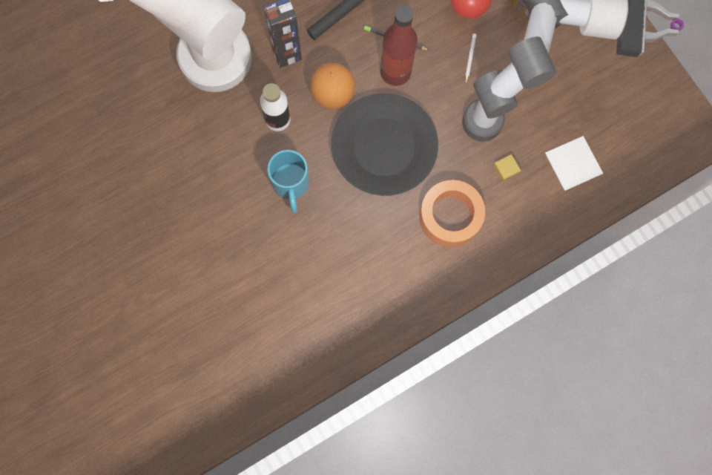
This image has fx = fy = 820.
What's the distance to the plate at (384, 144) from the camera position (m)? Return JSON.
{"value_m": 1.53}
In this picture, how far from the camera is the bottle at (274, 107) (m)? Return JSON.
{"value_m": 1.44}
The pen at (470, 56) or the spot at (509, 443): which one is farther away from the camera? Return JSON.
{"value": "spot at (509, 443)"}
